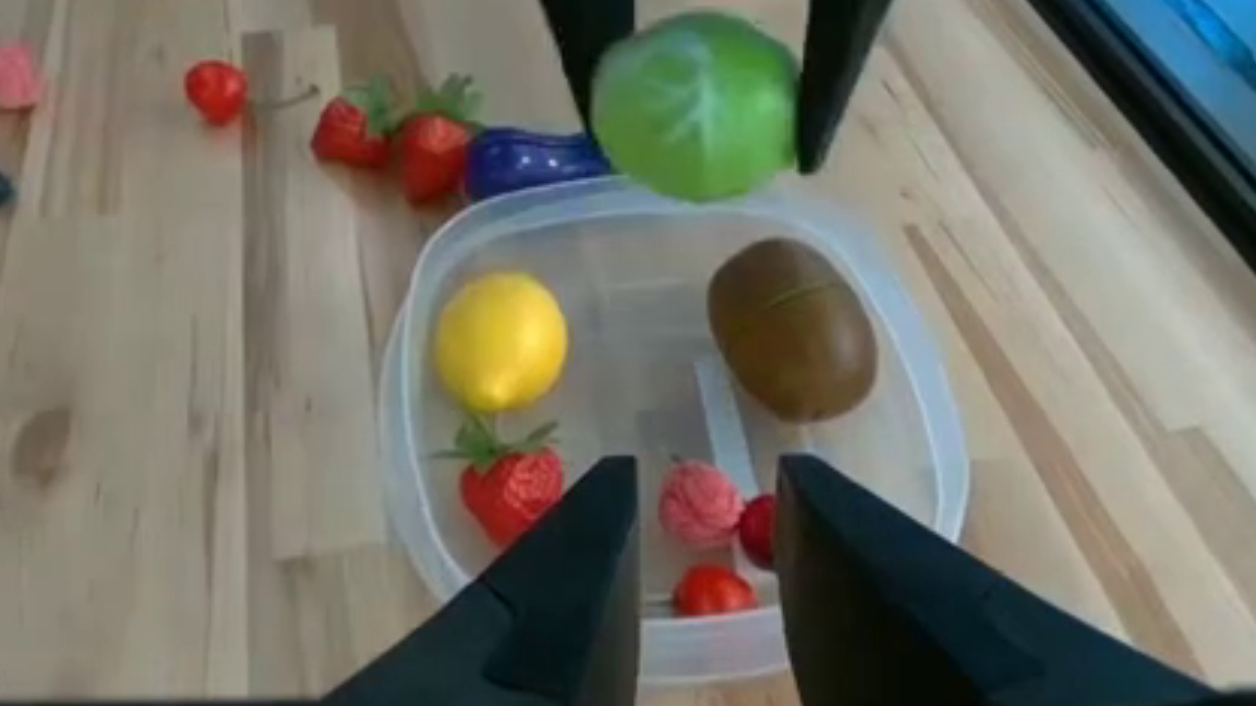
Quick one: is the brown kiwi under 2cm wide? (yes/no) No
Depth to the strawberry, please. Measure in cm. About 31.0cm
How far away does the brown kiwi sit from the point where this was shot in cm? About 32.2cm
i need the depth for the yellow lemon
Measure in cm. About 32.3cm
